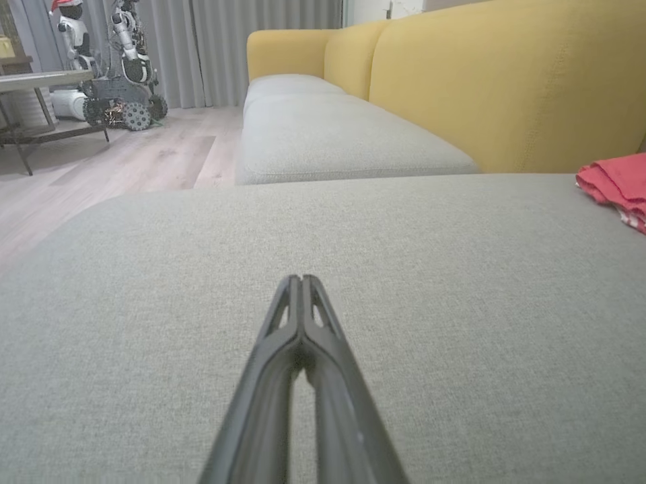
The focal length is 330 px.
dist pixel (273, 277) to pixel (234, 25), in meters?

Approx. 3.741 m.

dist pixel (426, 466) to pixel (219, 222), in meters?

Approx. 0.323 m.

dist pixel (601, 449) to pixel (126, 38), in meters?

Approx. 3.148 m.

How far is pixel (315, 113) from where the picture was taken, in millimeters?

Approx. 1103 mm.

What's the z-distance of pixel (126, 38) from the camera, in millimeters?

Approx. 2343 mm.

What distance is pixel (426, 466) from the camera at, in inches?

Approx. 7.6 in.

